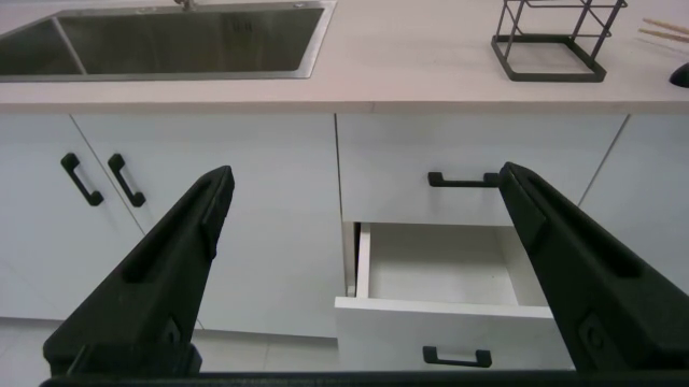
which one closer to camera, the open white drawer at (x=441, y=268) or point (x=289, y=96)? Use a full sentence. Answer: Of the two, the open white drawer at (x=441, y=268) and point (x=289, y=96), the one nearest the camera is point (x=289, y=96).
Point (x=208, y=97) — depth? Roughly is fine. Use a full sentence. Answer: In this image, the depth of point (x=208, y=97) is roughly 48 centimetres.
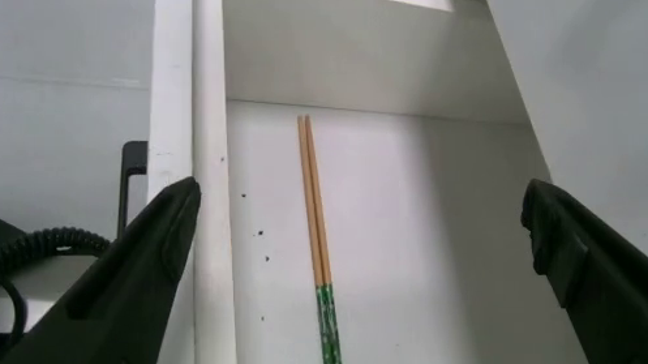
which one closer to camera, point (x=74, y=103) or point (x=386, y=75)? Use a full sentence. Answer: Of the two, point (x=74, y=103) and point (x=386, y=75), the one nearest the camera is point (x=386, y=75).
The chopsticks at (x=316, y=240) — depth? Roughly is fine. Use a full sentence. Answer: In this image, the depth of the chopsticks at (x=316, y=240) is roughly 35 centimetres.
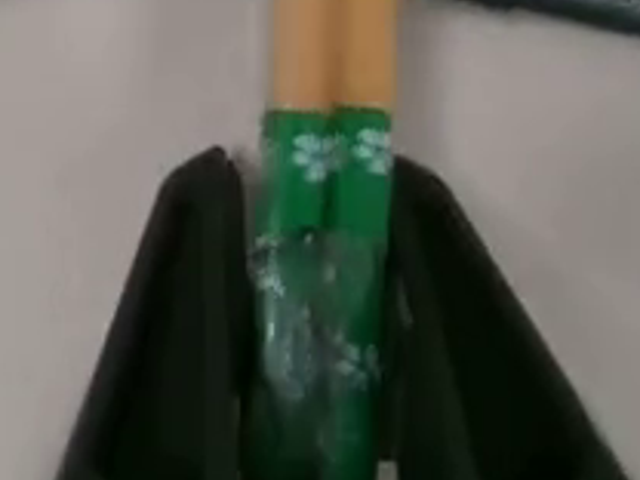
which one closer to camera, point (x=564, y=456) or point (x=620, y=170)? Use a full sentence. Answer: Of the two, point (x=564, y=456) and point (x=620, y=170), the one nearest the camera is point (x=564, y=456).
Point (x=487, y=183) — depth? Roughly is fine. Use a full sentence. Answer: In this image, the depth of point (x=487, y=183) is roughly 13 centimetres.
